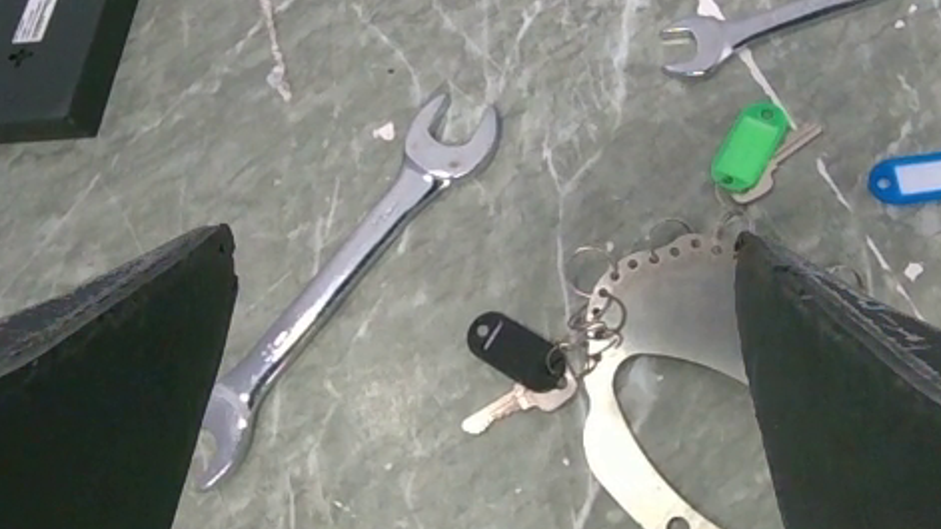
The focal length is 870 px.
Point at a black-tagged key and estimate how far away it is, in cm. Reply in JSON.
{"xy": [504, 344], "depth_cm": 38.3}
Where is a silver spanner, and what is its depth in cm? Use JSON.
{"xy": [440, 164], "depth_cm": 42.7}
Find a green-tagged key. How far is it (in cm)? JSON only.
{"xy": [764, 124], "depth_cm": 39.9}
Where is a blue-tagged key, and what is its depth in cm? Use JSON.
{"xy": [922, 178], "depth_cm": 36.8}
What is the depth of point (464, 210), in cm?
42.1
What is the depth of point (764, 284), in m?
0.130
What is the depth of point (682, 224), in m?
0.390
